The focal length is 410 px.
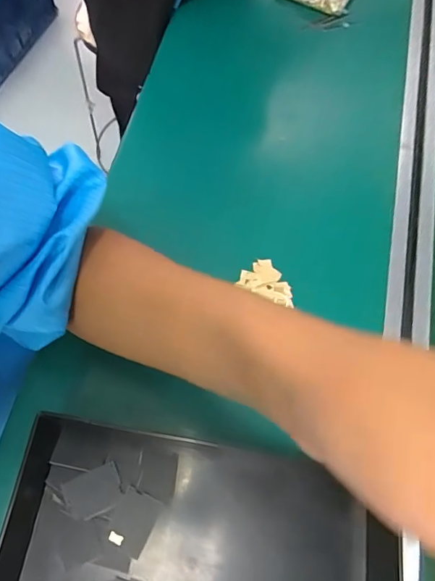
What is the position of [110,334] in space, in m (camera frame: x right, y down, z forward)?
(-0.074, 0.030, 0.275)

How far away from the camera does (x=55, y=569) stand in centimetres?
28.2

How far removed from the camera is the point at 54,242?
0.241 meters

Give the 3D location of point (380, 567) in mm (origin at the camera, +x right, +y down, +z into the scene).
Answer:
(116, 200, 300)

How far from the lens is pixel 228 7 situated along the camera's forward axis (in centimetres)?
67.0

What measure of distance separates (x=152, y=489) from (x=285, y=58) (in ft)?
2.146

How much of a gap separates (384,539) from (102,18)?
28.26 inches

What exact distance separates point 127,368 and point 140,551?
151 mm

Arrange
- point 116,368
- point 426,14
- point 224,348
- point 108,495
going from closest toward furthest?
point 224,348 → point 108,495 → point 116,368 → point 426,14

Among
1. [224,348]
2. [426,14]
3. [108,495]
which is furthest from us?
[426,14]

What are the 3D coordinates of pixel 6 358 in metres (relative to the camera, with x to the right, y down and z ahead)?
(-0.209, 0.068, 0.387)

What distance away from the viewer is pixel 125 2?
57.5 cm

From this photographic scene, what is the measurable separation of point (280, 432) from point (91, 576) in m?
0.179

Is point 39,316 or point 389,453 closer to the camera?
point 389,453

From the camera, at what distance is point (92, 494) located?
0.984 feet

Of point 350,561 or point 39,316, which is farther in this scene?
point 350,561

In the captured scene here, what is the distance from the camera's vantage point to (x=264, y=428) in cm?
35.0

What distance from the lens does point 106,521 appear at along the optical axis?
29.4 centimetres

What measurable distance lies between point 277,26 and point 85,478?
65.4 centimetres

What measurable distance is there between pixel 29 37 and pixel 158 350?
1759 millimetres

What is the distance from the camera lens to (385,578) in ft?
0.974

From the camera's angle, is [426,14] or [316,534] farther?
[426,14]

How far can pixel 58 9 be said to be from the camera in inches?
64.46
